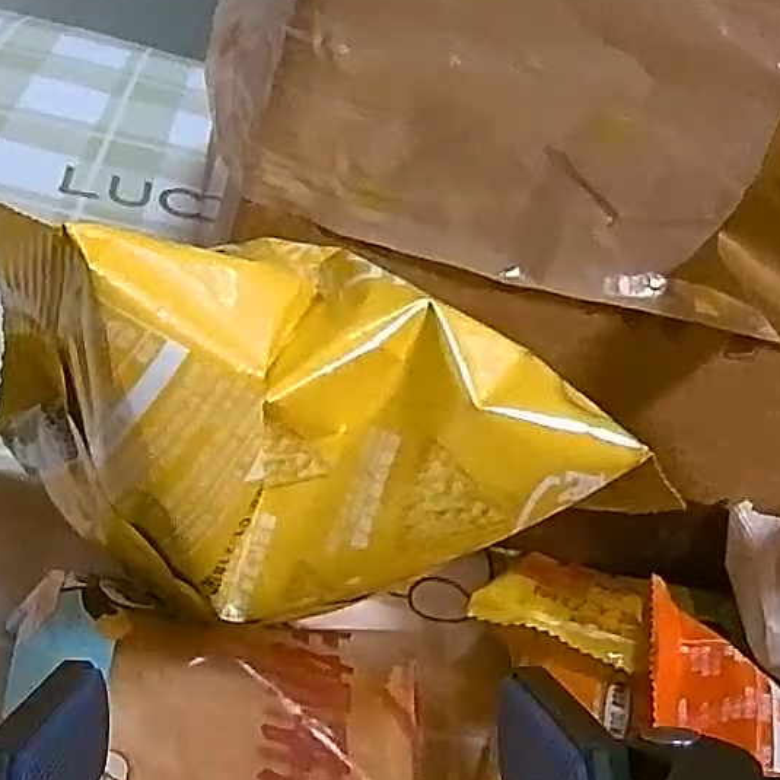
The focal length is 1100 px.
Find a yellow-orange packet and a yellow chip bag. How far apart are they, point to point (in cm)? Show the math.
Yellow-orange packet: pixel (704, 690), depth: about 22.7 cm
Yellow chip bag: pixel (267, 426), depth: about 18.9 cm
Difference across the image: about 11.3 cm
Depth difference = 22.7 - 18.9 = 3.8 cm
Straight-line distance = sqrt(difference across the image^2 + depth difference^2) = sqrt(11.3^2 + 3.8^2) = 11.9 cm
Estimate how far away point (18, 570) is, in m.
0.259
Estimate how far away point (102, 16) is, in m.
1.328
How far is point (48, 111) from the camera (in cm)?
42.1
